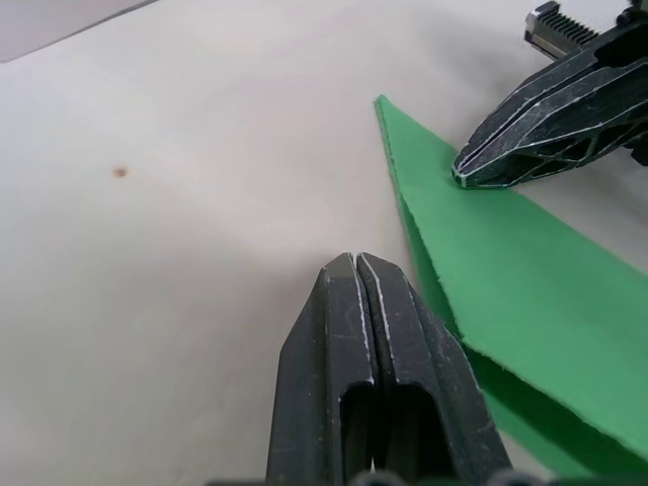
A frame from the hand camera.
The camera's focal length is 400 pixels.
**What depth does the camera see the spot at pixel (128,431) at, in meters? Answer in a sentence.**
The camera is separated from the spot at pixel (128,431) by 0.080 meters.

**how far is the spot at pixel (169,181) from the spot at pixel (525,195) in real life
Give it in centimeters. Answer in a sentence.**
A string stretched from the spot at pixel (525,195) to the spot at pixel (169,181) would measure 11.2 centimeters.

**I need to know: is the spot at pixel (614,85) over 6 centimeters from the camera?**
Yep

